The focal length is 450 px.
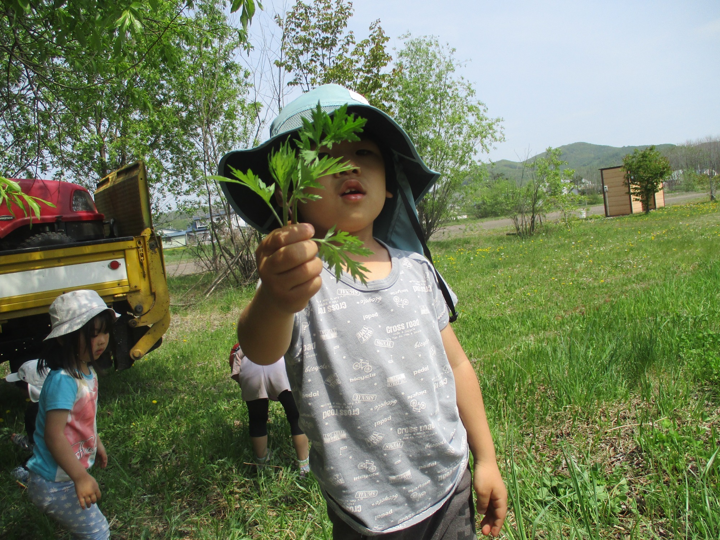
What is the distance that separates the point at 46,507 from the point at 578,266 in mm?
8134

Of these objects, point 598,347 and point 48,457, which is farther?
point 598,347

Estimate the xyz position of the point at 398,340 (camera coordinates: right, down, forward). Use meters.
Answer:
(0.11, 0.19, 1.23)

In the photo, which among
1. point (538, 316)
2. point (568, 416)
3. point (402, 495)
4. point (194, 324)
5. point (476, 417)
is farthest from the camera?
point (194, 324)

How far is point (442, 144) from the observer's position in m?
15.9

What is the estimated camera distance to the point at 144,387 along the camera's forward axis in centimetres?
453

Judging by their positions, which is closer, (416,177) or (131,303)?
(416,177)

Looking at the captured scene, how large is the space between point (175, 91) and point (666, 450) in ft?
34.7

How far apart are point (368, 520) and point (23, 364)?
142 inches

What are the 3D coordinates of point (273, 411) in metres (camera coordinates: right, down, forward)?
(-0.67, 1.09, 3.47)

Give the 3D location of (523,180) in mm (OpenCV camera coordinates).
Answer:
(5687, -3110, 15727)

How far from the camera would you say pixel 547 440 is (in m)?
2.37

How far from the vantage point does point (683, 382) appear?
2.58m

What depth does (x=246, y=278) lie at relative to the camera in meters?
9.58

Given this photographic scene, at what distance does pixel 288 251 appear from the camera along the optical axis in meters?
0.76

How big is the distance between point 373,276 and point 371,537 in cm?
69

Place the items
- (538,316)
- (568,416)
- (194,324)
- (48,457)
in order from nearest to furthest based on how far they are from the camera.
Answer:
1. (48,457)
2. (568,416)
3. (538,316)
4. (194,324)

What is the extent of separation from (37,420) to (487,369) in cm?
269

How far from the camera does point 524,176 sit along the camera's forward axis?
1550cm

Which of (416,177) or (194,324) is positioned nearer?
(416,177)

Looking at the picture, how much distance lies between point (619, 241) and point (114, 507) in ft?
37.9

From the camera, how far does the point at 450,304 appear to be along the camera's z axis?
1.49 meters

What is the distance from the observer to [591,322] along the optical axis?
12.6 feet
